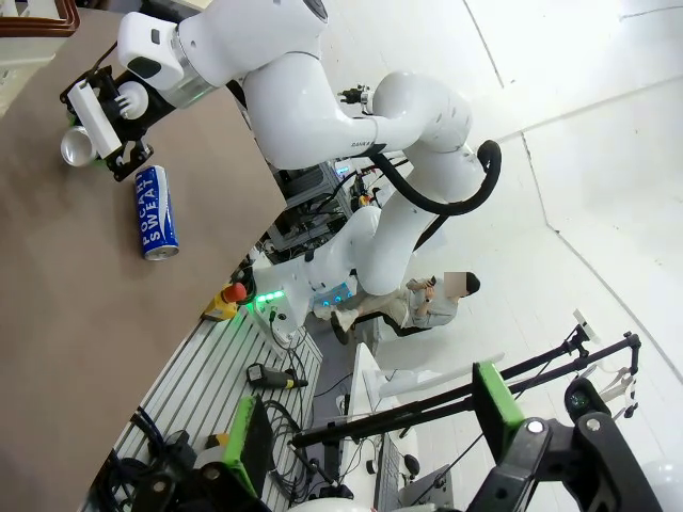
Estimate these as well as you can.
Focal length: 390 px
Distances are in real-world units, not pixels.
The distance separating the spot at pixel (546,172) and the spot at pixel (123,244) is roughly 174.4 inches.
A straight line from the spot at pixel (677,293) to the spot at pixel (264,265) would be 123.4 inches long.
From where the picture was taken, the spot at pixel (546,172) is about 153.4 inches away.
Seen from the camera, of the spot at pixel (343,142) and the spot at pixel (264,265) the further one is the spot at pixel (264,265).
